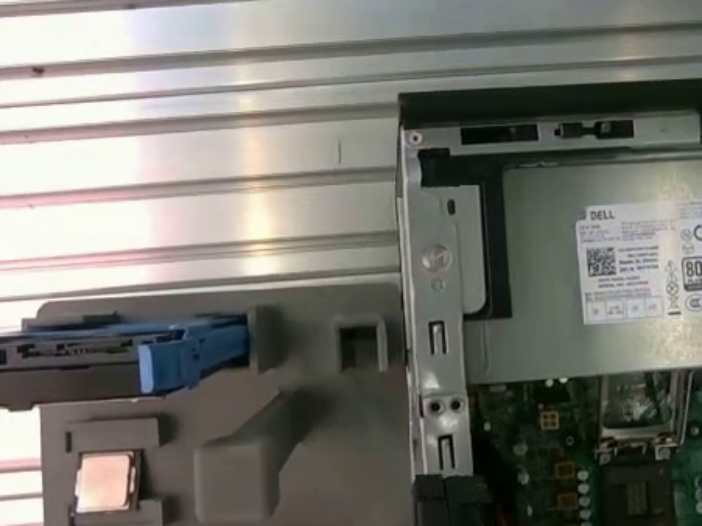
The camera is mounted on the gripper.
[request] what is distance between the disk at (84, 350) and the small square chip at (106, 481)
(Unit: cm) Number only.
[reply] 17.2
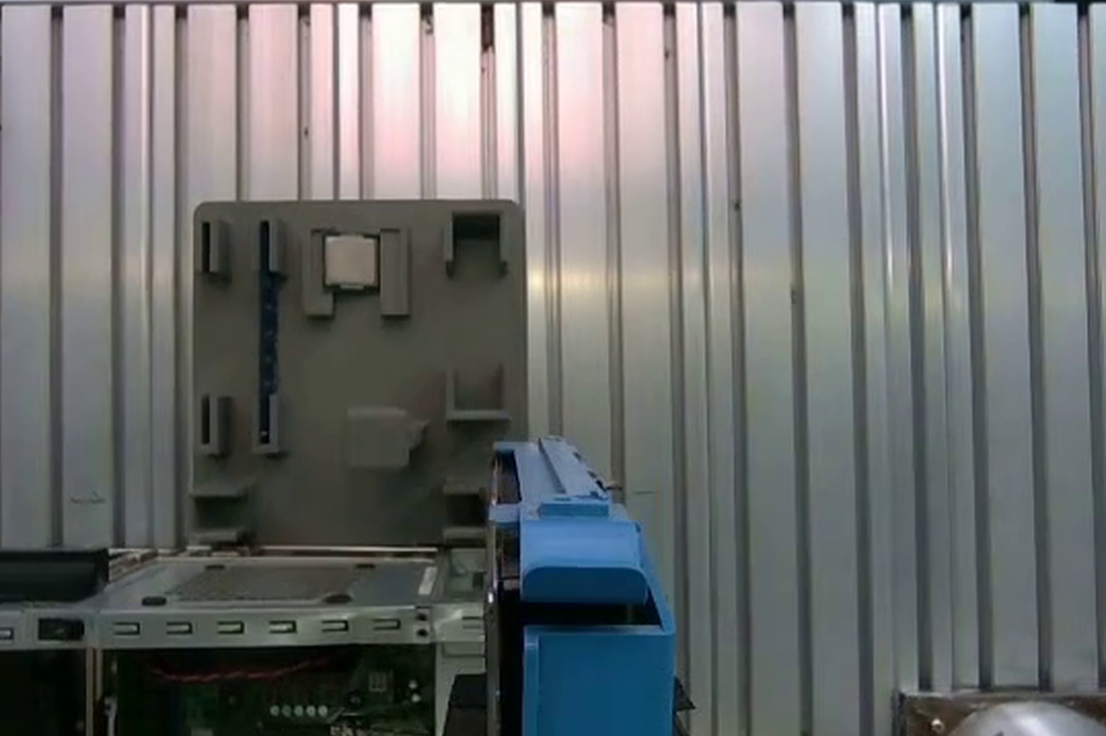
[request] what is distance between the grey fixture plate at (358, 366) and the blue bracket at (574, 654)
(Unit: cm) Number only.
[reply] 42.3
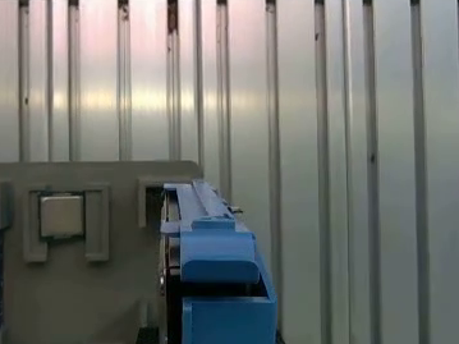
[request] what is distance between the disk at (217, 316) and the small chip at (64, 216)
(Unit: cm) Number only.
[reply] 29.2
